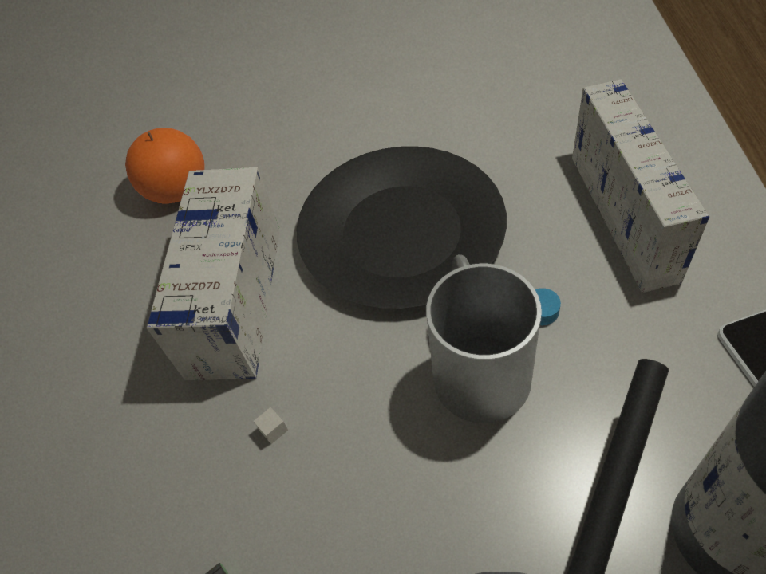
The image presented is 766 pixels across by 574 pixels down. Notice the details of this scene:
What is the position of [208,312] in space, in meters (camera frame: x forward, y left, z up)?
(0.549, 0.138, -0.021)

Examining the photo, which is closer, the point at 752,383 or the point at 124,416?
the point at 752,383

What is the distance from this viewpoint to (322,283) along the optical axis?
0.64m

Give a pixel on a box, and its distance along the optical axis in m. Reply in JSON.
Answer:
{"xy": [217, 277], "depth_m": 0.569}

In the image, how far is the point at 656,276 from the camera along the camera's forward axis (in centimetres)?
60.3

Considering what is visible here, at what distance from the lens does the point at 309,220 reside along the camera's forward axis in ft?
2.28

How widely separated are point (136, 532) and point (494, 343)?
1.083ft

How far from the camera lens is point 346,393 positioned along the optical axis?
59.6cm

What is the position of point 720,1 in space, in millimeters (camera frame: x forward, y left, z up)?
(2082, -1013, 857)

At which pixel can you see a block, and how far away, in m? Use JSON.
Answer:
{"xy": [270, 425], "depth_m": 0.567}

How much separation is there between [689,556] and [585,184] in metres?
0.36

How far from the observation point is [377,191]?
72.2 centimetres

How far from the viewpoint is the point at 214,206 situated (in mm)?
615

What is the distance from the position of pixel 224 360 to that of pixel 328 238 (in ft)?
0.55

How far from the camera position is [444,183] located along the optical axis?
71.2 cm

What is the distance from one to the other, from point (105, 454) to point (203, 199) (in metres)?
0.23

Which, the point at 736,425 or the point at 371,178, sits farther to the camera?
the point at 371,178

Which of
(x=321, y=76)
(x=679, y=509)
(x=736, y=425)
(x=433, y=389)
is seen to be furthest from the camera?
(x=321, y=76)

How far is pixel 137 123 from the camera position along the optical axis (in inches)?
32.82
